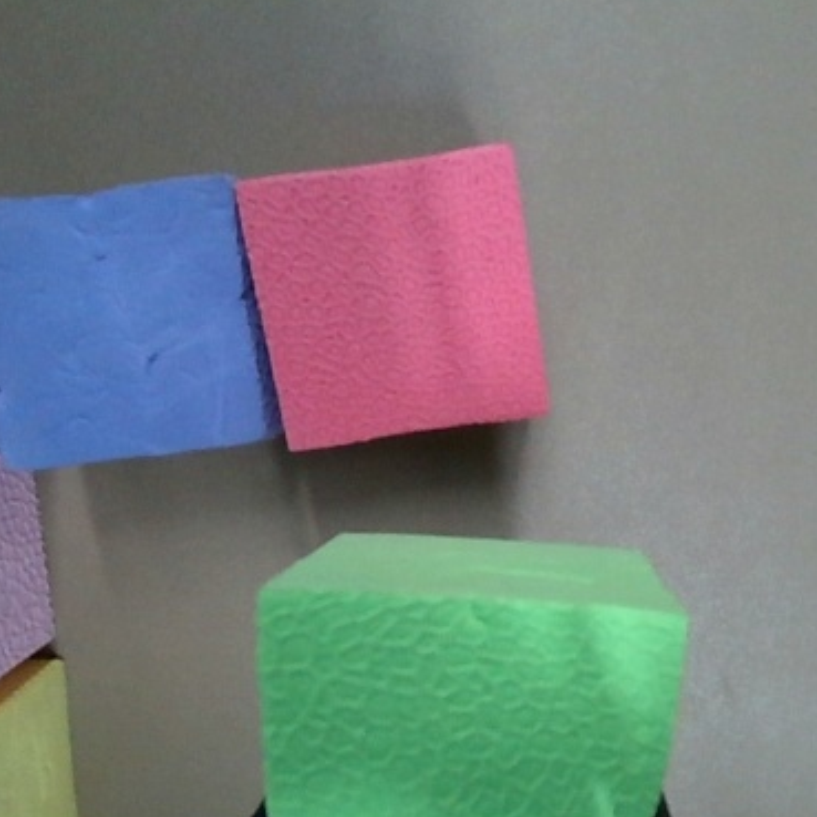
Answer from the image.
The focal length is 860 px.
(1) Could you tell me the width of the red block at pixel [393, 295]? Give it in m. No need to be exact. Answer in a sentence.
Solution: To fit around the red block at pixel [393, 295], the fingers should spread 0.06 m.
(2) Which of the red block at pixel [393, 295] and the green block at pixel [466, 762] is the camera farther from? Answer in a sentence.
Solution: Seen from the camera, of the red block at pixel [393, 295] and the green block at pixel [466, 762] the further one is the red block.
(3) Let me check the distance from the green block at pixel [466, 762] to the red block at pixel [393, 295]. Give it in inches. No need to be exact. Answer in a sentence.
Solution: The distance separating the green block at pixel [466, 762] and the red block at pixel [393, 295] is roughly 4 in.
